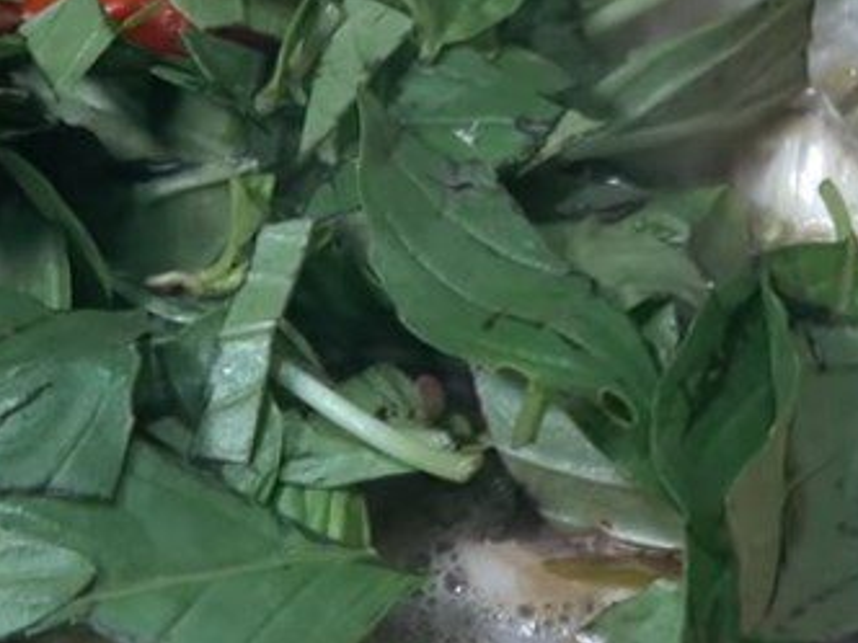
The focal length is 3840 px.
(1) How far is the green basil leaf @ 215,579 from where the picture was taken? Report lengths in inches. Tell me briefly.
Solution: About 16.2 inches.
